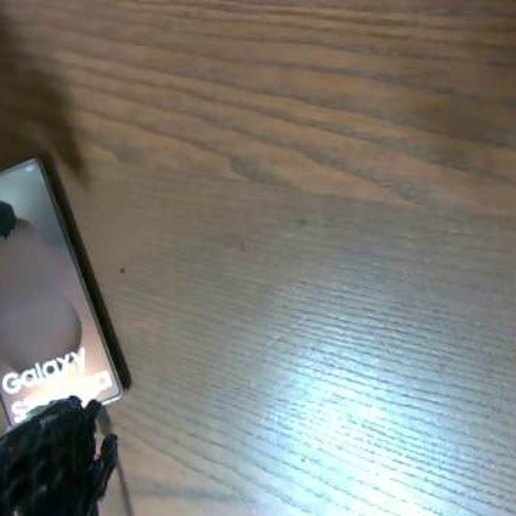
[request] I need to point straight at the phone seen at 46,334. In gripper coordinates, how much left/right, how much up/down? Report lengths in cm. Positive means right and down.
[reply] [-17.1, 10.0]
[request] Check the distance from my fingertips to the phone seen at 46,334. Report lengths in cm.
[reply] 26.7
